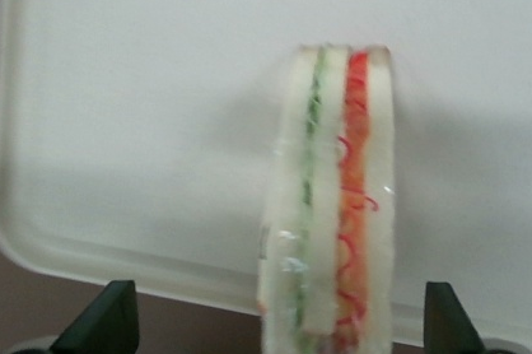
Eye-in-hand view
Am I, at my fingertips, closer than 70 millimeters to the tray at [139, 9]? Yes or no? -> no
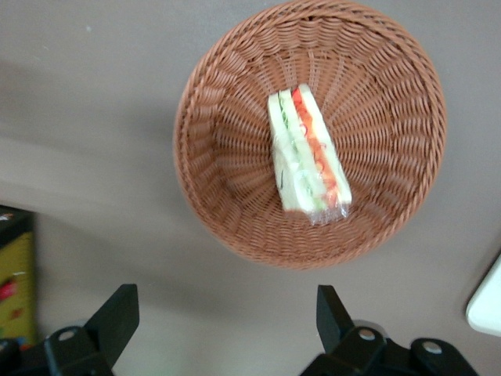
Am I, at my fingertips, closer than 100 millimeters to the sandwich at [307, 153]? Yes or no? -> no
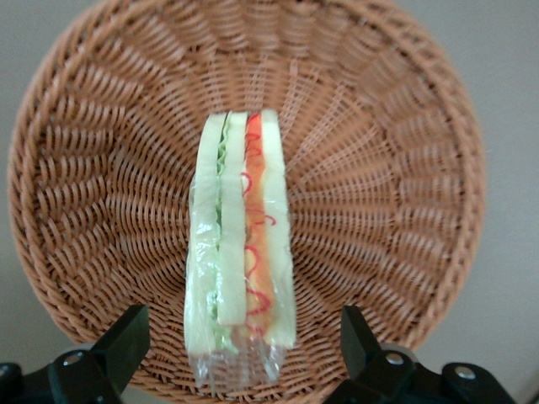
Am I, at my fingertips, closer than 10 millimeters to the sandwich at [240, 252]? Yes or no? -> no
